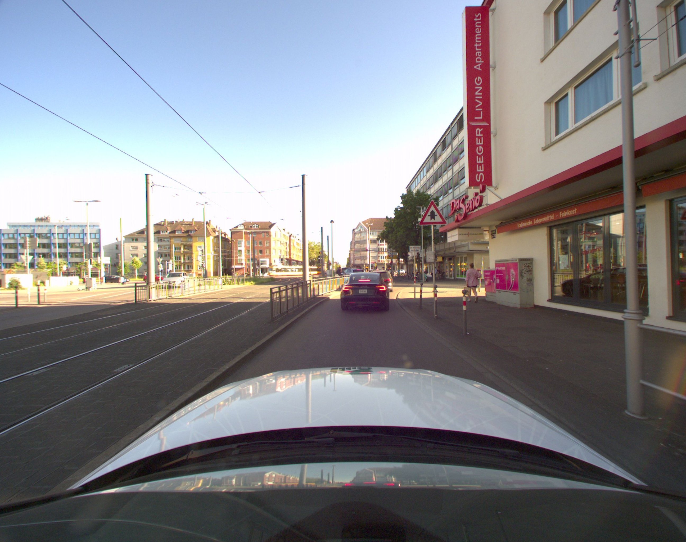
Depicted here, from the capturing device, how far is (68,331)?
651 cm

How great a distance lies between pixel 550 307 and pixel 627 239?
6758 millimetres

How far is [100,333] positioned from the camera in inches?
242

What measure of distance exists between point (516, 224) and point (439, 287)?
12088 millimetres

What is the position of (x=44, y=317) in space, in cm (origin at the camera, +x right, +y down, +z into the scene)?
(-1113, 172, 942)

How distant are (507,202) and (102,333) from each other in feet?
36.9

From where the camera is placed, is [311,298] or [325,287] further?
[325,287]

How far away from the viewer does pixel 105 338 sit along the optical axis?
18.7 ft

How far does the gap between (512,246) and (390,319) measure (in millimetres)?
6052

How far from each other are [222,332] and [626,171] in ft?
23.8

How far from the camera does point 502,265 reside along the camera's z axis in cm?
978

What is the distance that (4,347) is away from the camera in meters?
5.18

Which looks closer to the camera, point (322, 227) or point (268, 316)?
point (268, 316)

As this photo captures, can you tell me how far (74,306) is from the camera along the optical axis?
12.5 metres

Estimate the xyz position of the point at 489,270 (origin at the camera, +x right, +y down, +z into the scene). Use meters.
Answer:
(6.04, 0.06, 10.95)

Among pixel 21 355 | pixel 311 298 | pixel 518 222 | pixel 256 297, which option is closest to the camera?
pixel 21 355

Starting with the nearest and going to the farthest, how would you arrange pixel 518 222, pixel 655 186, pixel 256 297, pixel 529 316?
1. pixel 655 186
2. pixel 529 316
3. pixel 518 222
4. pixel 256 297

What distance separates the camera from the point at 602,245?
21.3 feet

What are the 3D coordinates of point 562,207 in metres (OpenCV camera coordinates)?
(6.01, -1.71, 7.17)

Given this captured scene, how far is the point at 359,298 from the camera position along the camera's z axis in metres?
9.08

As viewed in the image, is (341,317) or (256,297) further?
(256,297)

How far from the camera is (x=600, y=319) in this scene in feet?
21.4

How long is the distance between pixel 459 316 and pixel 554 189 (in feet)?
13.3
